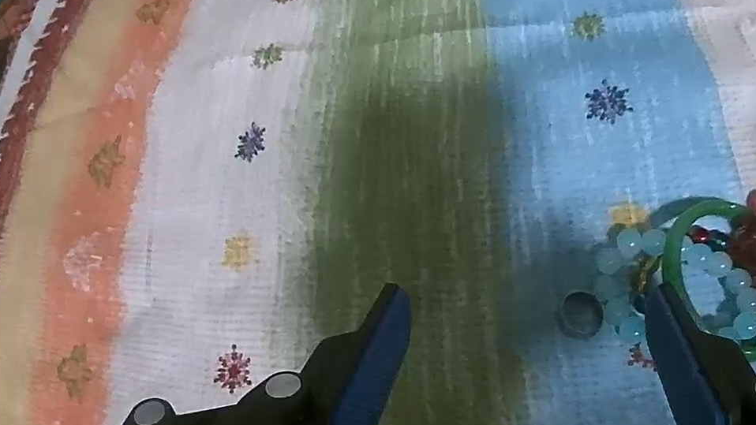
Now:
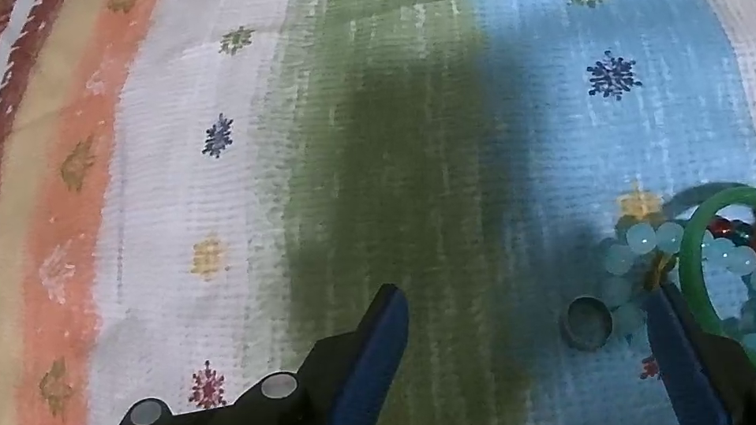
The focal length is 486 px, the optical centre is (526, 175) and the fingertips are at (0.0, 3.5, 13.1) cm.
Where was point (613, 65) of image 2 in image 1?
[608, 92]
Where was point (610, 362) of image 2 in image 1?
[600, 349]
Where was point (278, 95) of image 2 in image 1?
[307, 108]
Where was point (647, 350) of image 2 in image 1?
[638, 343]
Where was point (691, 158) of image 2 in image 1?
[674, 175]
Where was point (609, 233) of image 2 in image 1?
[601, 239]
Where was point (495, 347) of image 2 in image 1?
[500, 333]
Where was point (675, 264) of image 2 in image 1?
[659, 266]
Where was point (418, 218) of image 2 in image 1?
[434, 221]
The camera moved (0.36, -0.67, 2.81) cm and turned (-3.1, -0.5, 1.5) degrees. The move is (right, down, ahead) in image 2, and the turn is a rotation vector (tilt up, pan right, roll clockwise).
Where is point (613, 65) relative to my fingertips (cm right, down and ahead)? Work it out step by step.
Same point in image 1: (608, 92)
Lens distortion: small
Corrected for the turn = (608, 92) rotated by (3.1, 0.5, -1.5) degrees = (611, 62)
Shift in y = 62 − 65 = -3 px, too small to triangulate
Depth by eye ≈ 20.8 cm
Right of the camera ≈ 3.8 cm
Down from the camera ≈ -4.9 cm
Offset = (right, down, depth) − fingertips = (3.8, -4.9, 20.8) − (0.0, 3.5, 13.1) = (3.8, -8.4, 7.7) cm
Would closing now pinch that exact spot? no
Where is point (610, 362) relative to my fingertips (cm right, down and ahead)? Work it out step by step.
Same point in image 1: (600, 349)
Lens distortion: small
Corrected for the turn = (600, 349) rotated by (3.1, 0.5, -1.5) degrees = (607, 318)
Shift in y = 318 − 362 = -44 px
Pixels from centre = 318 − 175 = 143 px
Depth = (focal length × move down − pixels from centre × move ahead) / shift = (486 × (-0.67) − 143 × 2.81) / (-44) = (-325.62 − 401.83) / (-44) = -727.45 / (-44) = 16.5 cm
Right of the camera ≈ 3.0 cm
Down from the camera ≈ 6.8 cm
Offset = (right, down, depth) − fingertips = (3.0, 6.8, 16.5) − (0.0, 3.5, 13.1) = (3.0, 3.3, 3.4) cm
Would closing now pinch that exact spot? no
